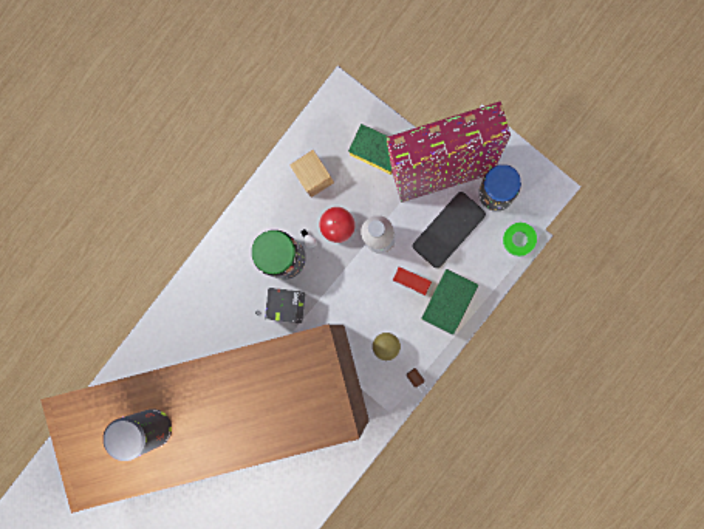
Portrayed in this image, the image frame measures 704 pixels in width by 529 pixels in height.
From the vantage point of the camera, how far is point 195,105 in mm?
2458

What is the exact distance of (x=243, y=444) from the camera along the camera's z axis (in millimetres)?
1154

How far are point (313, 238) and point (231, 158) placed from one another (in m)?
1.13

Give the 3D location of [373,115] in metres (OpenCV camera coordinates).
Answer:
(0.046, -0.298, 1.426)

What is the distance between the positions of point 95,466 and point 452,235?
0.78 m

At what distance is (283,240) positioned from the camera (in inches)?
51.33

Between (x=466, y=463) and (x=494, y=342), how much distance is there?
0.42 m

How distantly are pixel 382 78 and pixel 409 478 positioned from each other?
1362 mm

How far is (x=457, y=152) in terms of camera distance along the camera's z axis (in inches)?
44.11

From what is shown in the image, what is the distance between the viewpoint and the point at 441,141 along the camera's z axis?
1.12 m

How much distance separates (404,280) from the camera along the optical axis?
4.436 ft

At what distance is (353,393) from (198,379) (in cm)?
27.1

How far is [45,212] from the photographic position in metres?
2.48

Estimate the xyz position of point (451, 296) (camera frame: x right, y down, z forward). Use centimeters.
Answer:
(19.4, 6.2, 133.7)

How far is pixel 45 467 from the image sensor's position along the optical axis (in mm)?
1426

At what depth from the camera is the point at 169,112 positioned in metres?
2.46

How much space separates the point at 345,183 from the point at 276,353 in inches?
16.56

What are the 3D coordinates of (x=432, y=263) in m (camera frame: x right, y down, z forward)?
(0.162, -0.001, 1.378)
